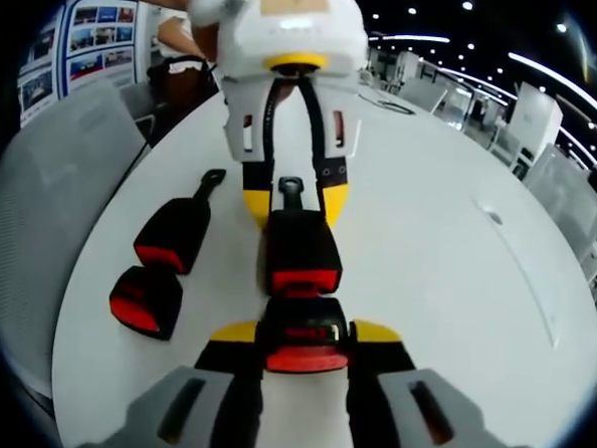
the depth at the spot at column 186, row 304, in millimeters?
133 millimeters or so.
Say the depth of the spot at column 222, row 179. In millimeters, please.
The spot at column 222, row 179 sits about 246 millimeters away.
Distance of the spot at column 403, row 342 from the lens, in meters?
The spot at column 403, row 342 sits about 0.12 meters away.
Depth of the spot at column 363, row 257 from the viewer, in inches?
About 7 inches.
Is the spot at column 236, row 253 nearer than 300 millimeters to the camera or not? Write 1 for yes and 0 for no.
1
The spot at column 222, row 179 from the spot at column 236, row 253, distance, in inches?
That's roughly 5 inches.
